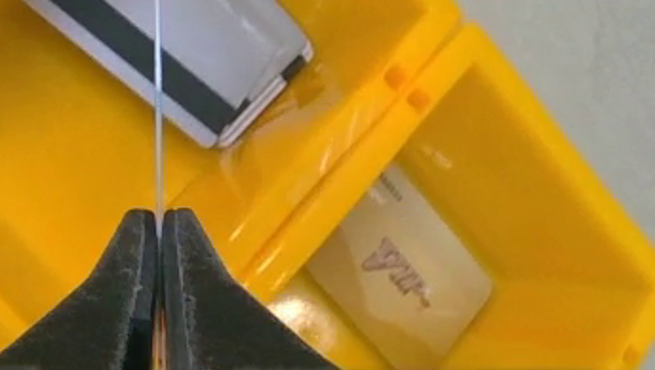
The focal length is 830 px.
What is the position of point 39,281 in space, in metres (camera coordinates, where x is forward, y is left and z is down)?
(0.267, 0.096, 0.033)

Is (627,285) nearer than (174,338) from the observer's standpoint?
No

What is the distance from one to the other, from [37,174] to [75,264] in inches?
1.30

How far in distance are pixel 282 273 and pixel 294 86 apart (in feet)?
0.329

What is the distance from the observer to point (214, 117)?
0.289 metres

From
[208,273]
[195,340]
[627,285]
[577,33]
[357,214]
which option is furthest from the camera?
[577,33]

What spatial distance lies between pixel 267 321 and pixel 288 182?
138 millimetres

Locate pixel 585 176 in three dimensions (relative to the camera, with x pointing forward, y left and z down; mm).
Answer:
(282, -80, -3)

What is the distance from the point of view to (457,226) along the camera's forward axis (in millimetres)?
341

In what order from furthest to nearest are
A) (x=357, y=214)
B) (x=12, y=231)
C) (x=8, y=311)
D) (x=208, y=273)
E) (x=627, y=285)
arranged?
(x=357, y=214)
(x=627, y=285)
(x=12, y=231)
(x=8, y=311)
(x=208, y=273)

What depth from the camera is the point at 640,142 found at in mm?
410

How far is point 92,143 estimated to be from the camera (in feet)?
0.913

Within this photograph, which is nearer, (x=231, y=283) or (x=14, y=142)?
(x=231, y=283)

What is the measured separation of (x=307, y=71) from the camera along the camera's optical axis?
30.9cm

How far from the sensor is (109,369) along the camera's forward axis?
77 mm

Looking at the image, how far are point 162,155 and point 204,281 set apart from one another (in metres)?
0.189

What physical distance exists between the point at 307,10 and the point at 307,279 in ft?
0.324

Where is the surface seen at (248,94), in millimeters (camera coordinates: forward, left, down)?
(297, 29, -32)

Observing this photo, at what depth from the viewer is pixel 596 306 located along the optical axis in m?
0.304

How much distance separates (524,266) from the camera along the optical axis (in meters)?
0.332

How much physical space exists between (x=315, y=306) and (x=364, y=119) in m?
0.097

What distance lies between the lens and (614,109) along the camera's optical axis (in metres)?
0.404

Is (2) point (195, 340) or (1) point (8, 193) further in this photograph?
(1) point (8, 193)
